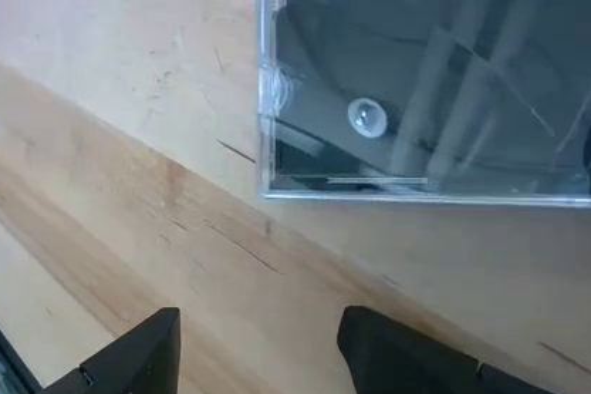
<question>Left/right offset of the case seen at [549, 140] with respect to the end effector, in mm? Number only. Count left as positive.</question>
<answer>-40</answer>
